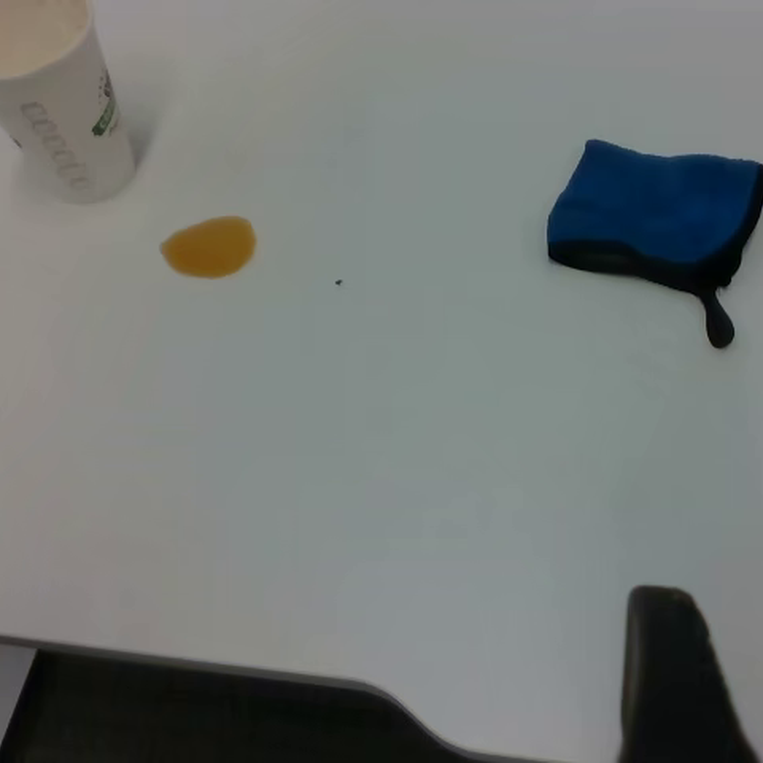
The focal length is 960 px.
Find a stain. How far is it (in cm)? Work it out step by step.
Position in the image: (209, 247)
Opposite edges: (170, 265), (255, 234)
Size in the image = sqrt((255 - 170)^2 + (265 - 234)^2) = 90 px
Physical size: about 5.7 cm
Distance = focal length * physical size / size in the image = 960 * 5.7 / 90 = 60.8 cm
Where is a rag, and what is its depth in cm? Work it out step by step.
Position in the image: (650, 215)
Opposite edges: (550, 213), (741, 256)
Size in the image = sqrt((741 - 550)^2 + (256 - 213)^2) = 196 px
Physical size: about 11.8 cm
Distance = focal length * physical size / size in the image = 960 * 11.8 / 196 = 57.8 cm
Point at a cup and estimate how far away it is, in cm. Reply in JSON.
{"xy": [56, 105], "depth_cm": 56.2}
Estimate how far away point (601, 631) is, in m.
0.475
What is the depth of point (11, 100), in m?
0.552
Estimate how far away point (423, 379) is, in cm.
56.0
